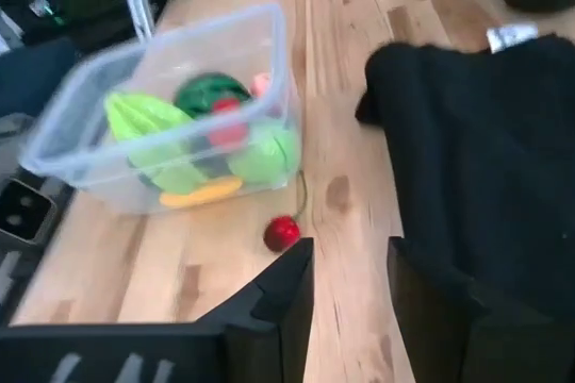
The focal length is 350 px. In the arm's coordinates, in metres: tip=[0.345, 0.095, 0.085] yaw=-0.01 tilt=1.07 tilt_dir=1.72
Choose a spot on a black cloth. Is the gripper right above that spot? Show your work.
Black cloth: at (498, 169)
Going straight down, the gripper lands at: (393, 335)
Error right in the image ≈ 0.072 m
Error up in the image ≈ 0.081 m
Image right, in the arm's axes = (cos(yaw), sin(yaw)) = (cos(-0.01), sin(-0.01)) = (1.000, -0.010)
Image up, in the arm's axes = (-sin(yaw), cos(yaw)) = (0.010, 1.000)
Move = error right × image right + error up × image up = 0.072 × (1.000, -0.010) + 0.081 × (0.010, 1.000) = (0.073, 0.080) m
New position = tip + move = (0.345, 0.095) + (0.073, 0.080) = (0.418, 0.175) m
Length of the move = √(0.073² + 0.080²) = 0.108 m
Lined up (within 0.02 m)? 0.108 ≥ 0.02, so no
